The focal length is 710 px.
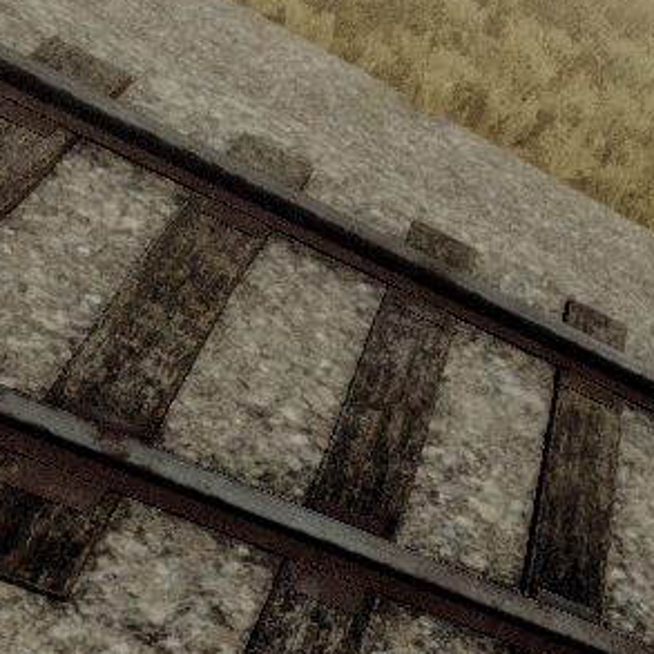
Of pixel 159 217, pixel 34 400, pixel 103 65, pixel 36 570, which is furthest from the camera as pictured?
pixel 103 65

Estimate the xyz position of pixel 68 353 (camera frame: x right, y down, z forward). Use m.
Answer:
(-0.98, 0.13, 3.00)

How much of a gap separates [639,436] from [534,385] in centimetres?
66

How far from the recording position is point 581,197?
5073 mm

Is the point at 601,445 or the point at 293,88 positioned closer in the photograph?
the point at 601,445

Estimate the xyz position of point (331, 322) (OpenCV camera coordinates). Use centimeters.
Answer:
(4, 0, 347)

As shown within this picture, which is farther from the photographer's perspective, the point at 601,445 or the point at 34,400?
the point at 601,445

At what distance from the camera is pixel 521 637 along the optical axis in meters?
2.63

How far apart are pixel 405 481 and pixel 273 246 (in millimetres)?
1368

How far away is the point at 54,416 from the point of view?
2569 mm

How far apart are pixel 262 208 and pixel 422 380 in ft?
3.78

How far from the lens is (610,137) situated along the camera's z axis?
6.43 meters

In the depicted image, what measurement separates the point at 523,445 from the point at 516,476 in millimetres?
192

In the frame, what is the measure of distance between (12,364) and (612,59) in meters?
6.63

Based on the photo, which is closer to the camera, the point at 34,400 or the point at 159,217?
the point at 34,400

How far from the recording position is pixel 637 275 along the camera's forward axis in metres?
4.68

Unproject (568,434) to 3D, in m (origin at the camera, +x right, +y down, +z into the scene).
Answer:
(1.20, 0.54, 3.37)

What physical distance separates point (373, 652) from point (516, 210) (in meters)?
3.12

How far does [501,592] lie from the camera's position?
2.56m

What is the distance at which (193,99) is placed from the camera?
4.15 m

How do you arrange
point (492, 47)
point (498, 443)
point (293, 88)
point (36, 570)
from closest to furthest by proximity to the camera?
point (36, 570) < point (498, 443) < point (293, 88) < point (492, 47)

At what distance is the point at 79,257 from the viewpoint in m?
3.30

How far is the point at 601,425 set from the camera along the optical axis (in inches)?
137
